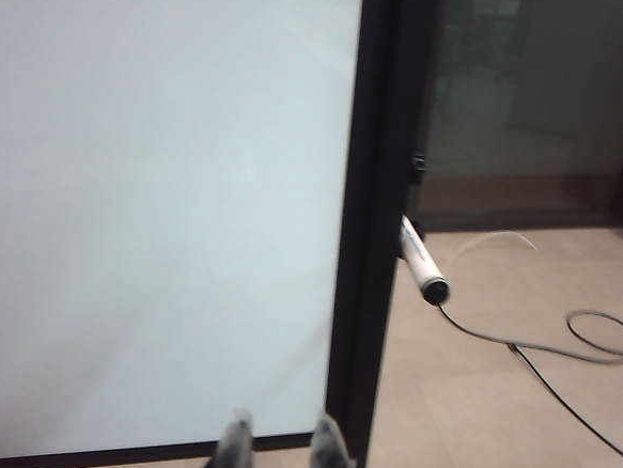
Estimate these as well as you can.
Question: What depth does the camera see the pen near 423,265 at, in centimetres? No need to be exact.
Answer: Looks like 28 cm.

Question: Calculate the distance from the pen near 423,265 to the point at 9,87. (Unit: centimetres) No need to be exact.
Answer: Looks like 24 cm.

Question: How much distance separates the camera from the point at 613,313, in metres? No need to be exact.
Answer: The camera is 1.74 m from the point at 613,313.

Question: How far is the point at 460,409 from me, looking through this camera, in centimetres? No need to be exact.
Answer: Approximately 128 cm.

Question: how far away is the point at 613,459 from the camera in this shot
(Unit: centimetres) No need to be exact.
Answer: 115 cm from the camera.

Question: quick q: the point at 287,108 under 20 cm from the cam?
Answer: No.

